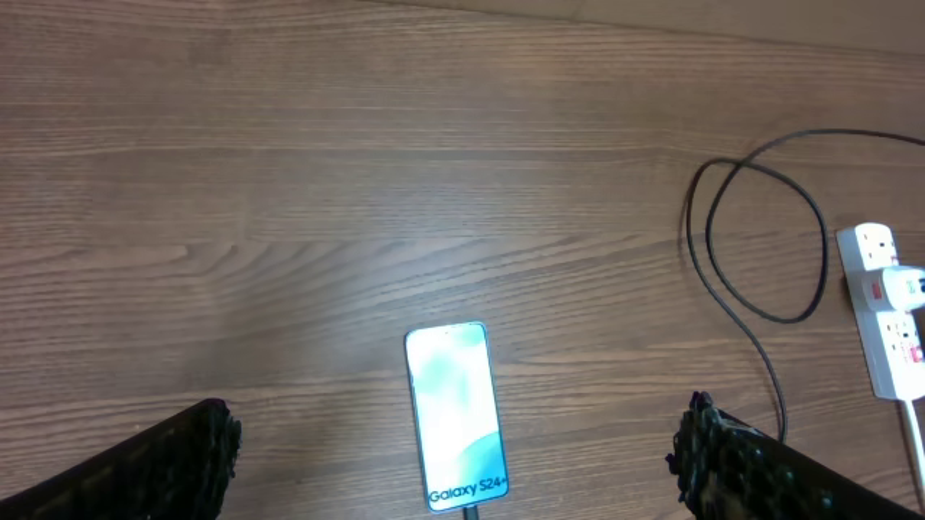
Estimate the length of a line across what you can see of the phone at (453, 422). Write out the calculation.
Physical size ≈ 7.6 cm
Edge pixels: (416, 428), (499, 416)
Size in the image = √((499 - 416)² + (428 - 416)²) = 84 px
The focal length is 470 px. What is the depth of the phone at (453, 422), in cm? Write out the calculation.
Depth = focal length × physical size / size in the image = 470 × 7.6 / 84 = 42.5 cm
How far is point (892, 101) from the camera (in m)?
0.651
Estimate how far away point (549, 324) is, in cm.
46.7
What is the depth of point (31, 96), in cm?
39.1
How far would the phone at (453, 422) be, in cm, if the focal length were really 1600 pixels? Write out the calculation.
Depth = focal length × physical size / size in the image = 1600 × 7.6 / 84 = 144.8 cm
